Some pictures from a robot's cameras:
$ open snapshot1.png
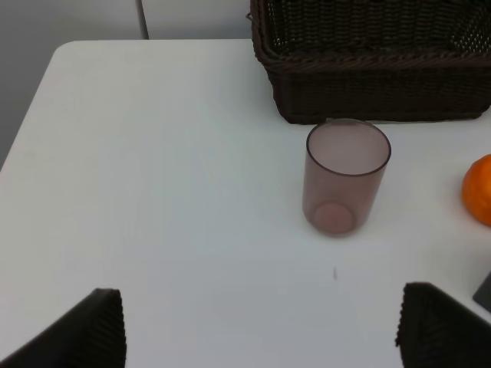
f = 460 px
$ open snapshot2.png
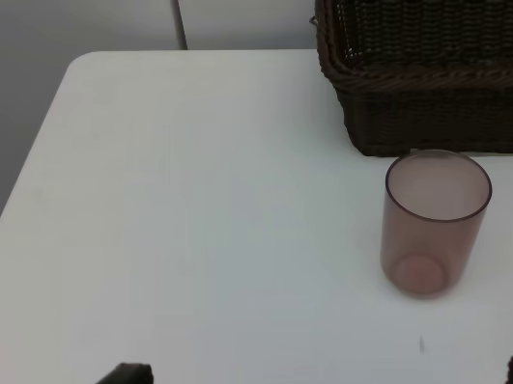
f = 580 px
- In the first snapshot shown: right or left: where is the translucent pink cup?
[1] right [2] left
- 1
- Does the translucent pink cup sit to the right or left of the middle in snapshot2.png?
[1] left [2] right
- 2
